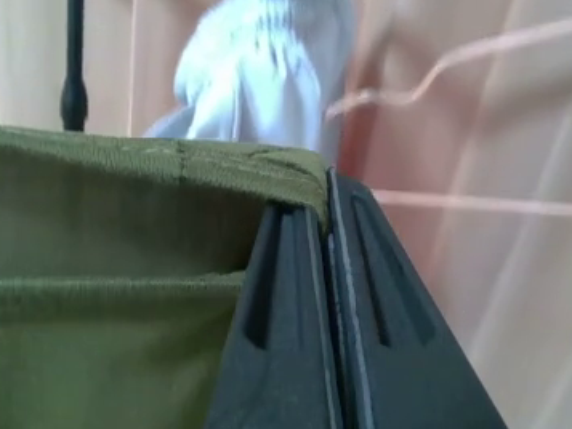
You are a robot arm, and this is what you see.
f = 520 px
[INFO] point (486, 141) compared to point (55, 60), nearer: point (486, 141)
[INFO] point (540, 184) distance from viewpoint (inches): 17.5
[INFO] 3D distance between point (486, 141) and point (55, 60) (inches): 20.9
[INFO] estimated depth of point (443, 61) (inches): 17.5
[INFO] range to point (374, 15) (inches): 17.9
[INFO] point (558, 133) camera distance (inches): 16.7
